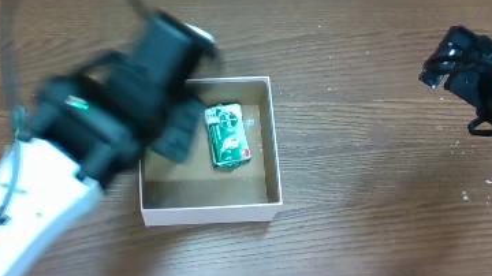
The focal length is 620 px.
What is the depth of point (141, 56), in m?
0.490
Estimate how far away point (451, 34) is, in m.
0.652
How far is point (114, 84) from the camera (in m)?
0.496
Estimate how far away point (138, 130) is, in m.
0.454
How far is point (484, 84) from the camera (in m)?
0.621
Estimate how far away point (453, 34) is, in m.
0.652
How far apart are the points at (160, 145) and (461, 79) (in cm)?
31.3
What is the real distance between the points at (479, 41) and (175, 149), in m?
0.326
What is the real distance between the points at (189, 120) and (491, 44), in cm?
31.7
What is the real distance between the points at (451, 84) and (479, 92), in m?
0.028
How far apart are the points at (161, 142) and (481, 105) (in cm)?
32.8
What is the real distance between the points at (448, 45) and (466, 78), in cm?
4.1
